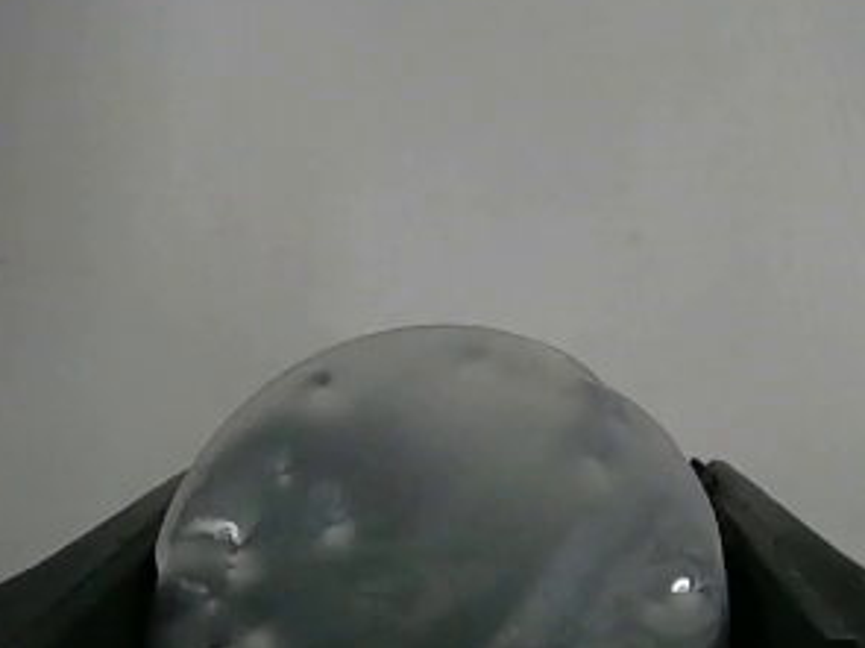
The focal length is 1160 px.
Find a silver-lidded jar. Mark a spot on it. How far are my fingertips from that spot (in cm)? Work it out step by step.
Where the fingertips would meet: pixel (460, 493), depth ≈ 14.9 cm
Silver-lidded jar: pixel (438, 643), depth ≈ 10.3 cm
Forward = object depth - fingertip depth = 10.3 - 14.9 = -4.6 cm
Right of the fingertips ≈ 0.0 cm
Down from the fingertips ≈ 0.7 cm
Total distance = √(forward² + right² + down²) = √((-4.6)² + 0.0² + 0.7²) = 4.7 cm
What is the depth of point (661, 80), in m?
0.320
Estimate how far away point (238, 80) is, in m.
0.339
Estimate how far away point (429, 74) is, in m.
0.332
